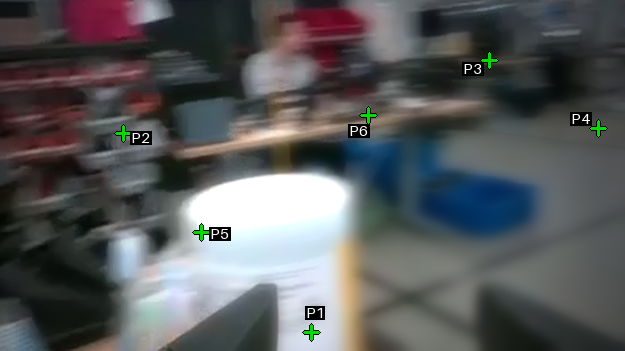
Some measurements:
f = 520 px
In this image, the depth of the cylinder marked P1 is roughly 30 centimeters.
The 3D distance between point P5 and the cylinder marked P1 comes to 9 centimeters.
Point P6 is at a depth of 272 centimeters.
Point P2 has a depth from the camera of 209 centimeters.
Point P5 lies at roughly 30 centimeters from the camera.
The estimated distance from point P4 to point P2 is 516 centimeters.
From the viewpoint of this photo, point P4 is 551 centimeters away.
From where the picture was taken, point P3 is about 566 centimeters away.
